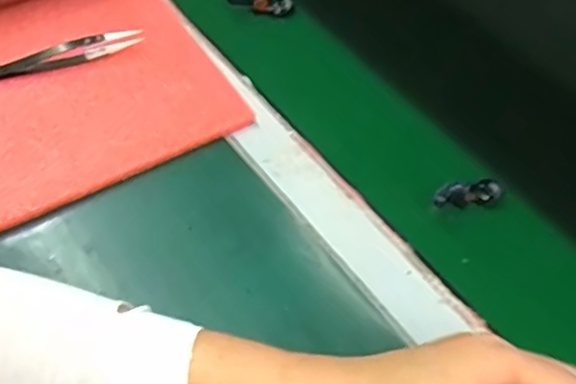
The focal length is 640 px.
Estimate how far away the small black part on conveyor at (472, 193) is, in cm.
38.2
